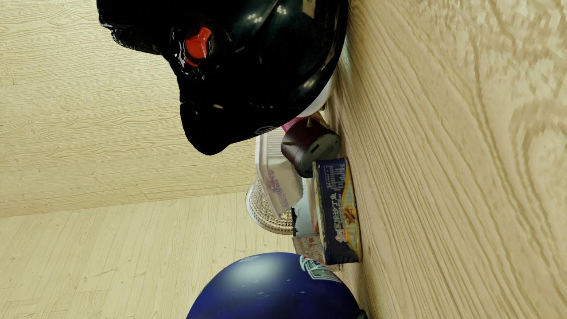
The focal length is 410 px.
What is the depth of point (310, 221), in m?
0.742
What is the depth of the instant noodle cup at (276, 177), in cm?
74.3
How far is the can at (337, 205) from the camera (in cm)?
56.4
